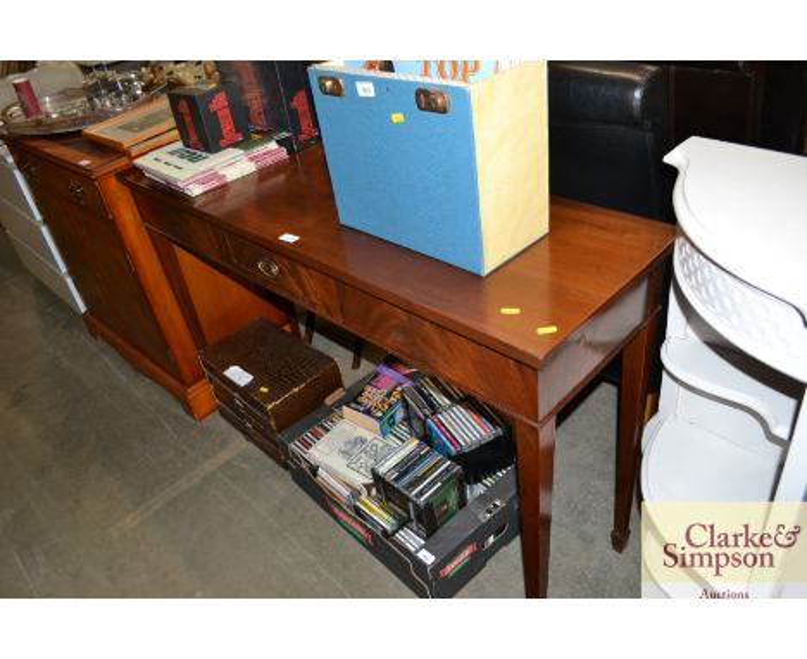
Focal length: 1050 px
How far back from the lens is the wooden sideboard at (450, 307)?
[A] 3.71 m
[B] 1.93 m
[B]
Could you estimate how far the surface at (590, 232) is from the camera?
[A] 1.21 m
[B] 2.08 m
[B]
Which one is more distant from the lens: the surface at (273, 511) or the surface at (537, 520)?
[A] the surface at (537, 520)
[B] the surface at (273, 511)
[B]
